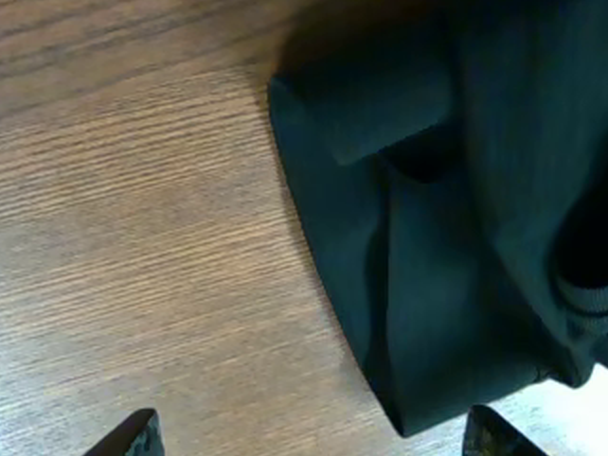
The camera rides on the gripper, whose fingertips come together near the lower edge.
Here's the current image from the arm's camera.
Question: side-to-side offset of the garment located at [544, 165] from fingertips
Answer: right by 0.08 meters

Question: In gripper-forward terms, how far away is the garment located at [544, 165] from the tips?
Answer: 0.12 meters

